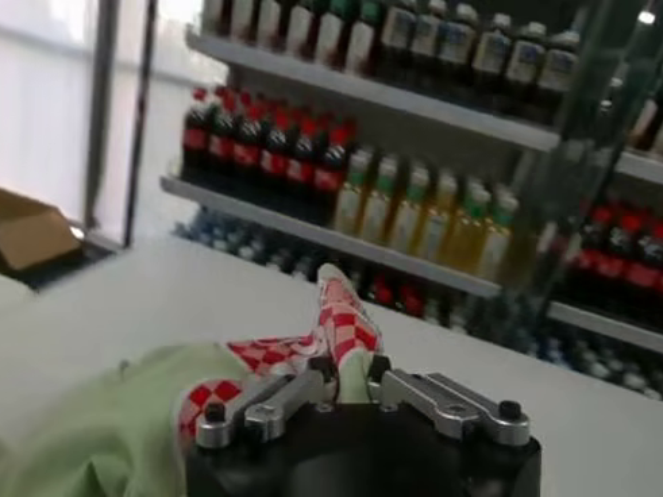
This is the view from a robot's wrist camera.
If I'm looking through this camera, how far away is the surface at (311,53), in millimetres? -> About 1053 millimetres
Can you measure the surface at (488,380) to the surface at (632,116), in millimetres? -> About 637 millimetres
The surface at (585,191) and the surface at (488,380): which of them is farther from the lens? -> The surface at (585,191)
Looking at this photo, would you say the surface at (631,264) is nearer to the camera than the surface at (97,193)? -> Yes
